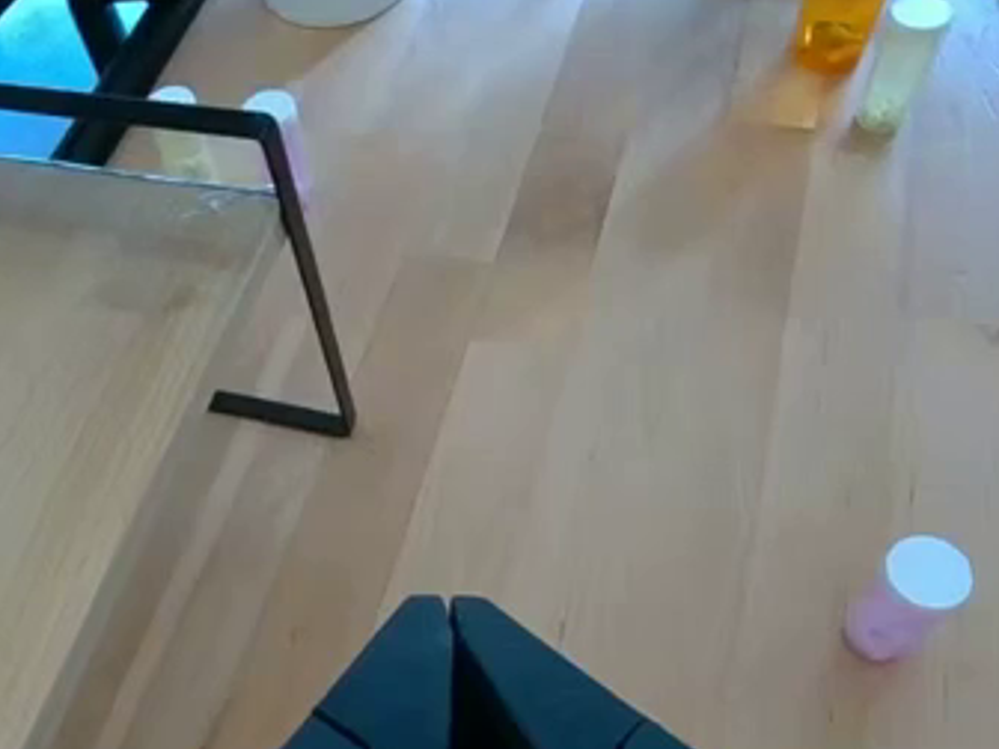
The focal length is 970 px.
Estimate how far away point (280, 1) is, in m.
0.603
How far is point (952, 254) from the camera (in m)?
0.452
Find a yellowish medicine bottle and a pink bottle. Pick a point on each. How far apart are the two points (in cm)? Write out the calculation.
Yellowish medicine bottle: pixel (822, 31), depth ≈ 51.4 cm
Pink bottle: pixel (923, 589), depth ≈ 31.2 cm
Gap across the image ≈ 28.5 cm
Depth gap = 51.4 − 31.2 = 20.2 cm
Distance = √(gap across the image² + depth gap²) = √(28.5² + 20.2²) = 34.9 cm
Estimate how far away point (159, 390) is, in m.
0.292
